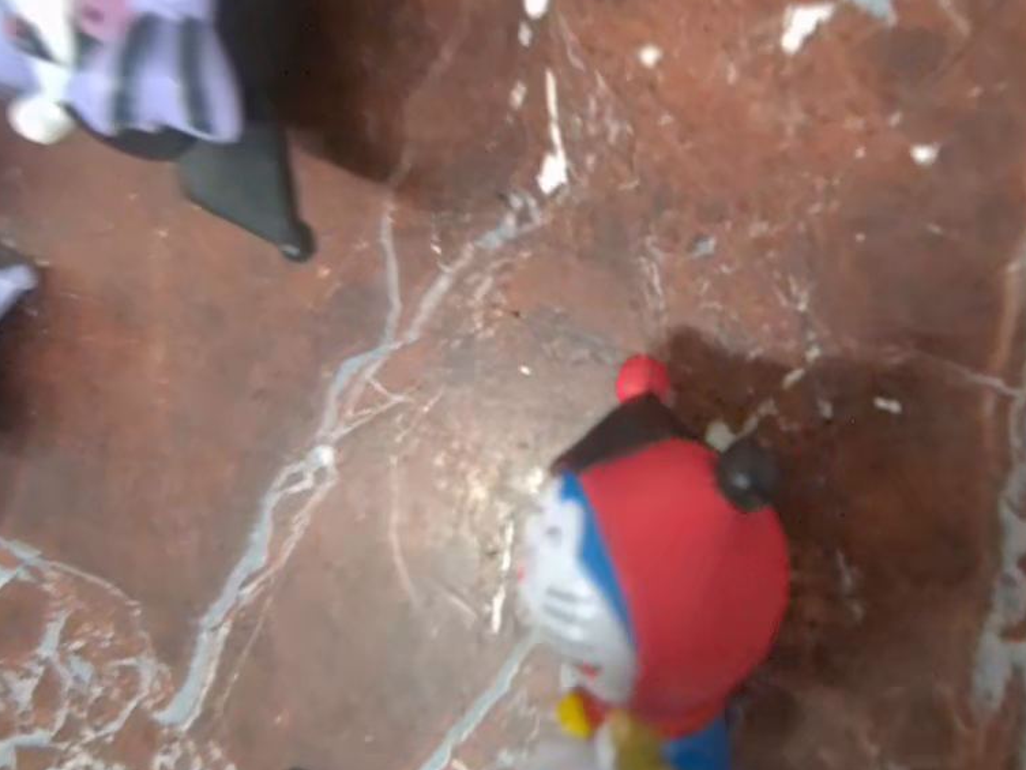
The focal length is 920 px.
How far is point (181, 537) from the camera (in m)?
0.151
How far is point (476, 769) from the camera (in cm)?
12.9
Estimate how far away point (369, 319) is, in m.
0.133
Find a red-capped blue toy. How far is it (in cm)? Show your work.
Location: (658, 552)
Edge pixels: (522, 575), (769, 647)
Span in the image = sqrt((769 - 522)^2 + (647 - 575)^2) = 257 px
Real span ≈ 2.7 cm
Distance from the camera = focal length * real span / span in the image = 920 * 2.7 / 257 = 9.7 cm
